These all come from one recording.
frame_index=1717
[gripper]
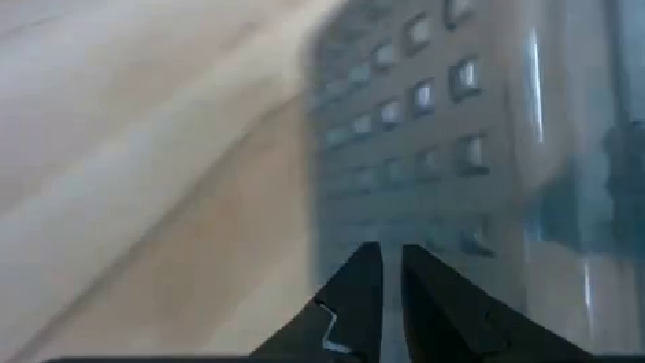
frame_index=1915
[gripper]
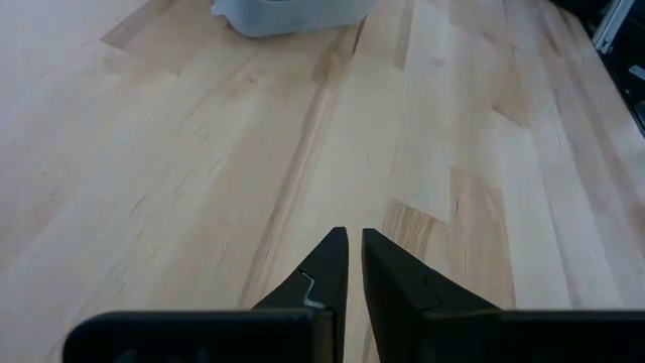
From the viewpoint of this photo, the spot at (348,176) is 185 mm away.
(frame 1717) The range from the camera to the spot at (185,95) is 188 mm.
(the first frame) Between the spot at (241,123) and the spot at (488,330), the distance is 158 mm.
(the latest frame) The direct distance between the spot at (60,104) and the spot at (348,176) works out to 141 mm.
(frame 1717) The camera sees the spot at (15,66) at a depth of 159 mm.
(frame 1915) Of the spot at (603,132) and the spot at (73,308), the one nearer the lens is the spot at (73,308).
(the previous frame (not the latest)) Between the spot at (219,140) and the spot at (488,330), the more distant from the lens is the spot at (219,140).
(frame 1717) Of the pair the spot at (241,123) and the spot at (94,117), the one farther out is the spot at (241,123).
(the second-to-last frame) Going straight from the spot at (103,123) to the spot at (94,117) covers 4 mm.
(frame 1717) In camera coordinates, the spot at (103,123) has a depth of 172 mm.
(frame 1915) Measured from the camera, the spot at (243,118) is 179 mm away.
